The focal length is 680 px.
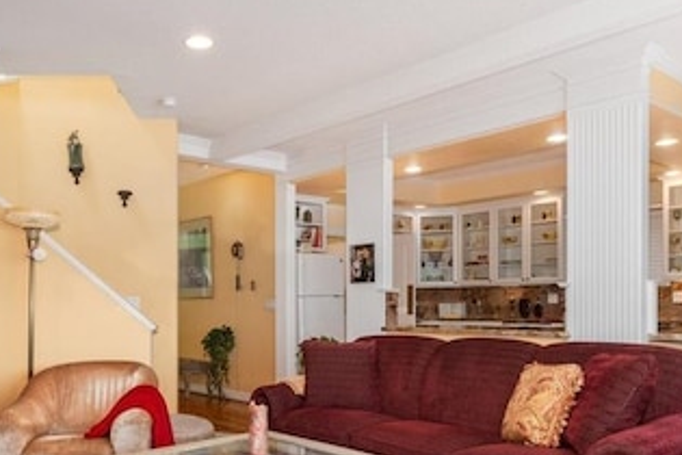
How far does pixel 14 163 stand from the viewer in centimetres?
542

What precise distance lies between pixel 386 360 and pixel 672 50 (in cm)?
245

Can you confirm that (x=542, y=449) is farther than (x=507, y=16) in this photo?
No

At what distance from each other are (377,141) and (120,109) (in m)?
2.29

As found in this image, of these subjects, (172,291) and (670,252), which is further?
(670,252)

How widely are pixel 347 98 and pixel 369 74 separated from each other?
0.38 m

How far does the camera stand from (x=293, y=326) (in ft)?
22.0

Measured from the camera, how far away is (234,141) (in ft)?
20.2

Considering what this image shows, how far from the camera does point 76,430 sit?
3744 millimetres

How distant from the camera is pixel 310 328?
6.96m

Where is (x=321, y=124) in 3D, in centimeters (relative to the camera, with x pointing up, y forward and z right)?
(80, 537, -18)

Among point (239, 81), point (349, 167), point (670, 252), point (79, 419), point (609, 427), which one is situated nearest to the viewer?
point (609, 427)

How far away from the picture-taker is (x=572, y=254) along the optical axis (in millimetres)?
4325

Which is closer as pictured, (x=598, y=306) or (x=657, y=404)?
(x=657, y=404)

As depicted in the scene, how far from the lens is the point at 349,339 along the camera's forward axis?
18.8ft

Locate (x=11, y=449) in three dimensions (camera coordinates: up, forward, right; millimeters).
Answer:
(-1150, 3284, -1708)

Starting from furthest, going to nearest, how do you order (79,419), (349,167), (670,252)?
(670,252), (349,167), (79,419)

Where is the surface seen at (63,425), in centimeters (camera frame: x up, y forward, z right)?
(-115, 371, -161)

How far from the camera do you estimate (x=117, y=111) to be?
587 centimetres

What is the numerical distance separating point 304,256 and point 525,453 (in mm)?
4239

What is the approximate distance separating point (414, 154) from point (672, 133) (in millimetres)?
1807

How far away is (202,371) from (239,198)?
6.60 feet

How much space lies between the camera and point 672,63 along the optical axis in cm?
444
